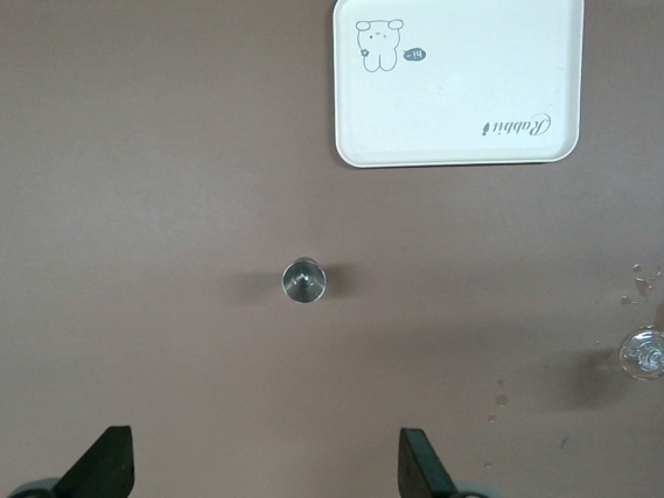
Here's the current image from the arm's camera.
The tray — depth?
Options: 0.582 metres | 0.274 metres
0.582 metres
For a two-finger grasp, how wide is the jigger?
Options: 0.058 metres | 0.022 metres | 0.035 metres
0.058 metres
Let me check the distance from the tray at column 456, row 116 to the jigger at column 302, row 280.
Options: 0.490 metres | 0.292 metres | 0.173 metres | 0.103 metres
0.292 metres
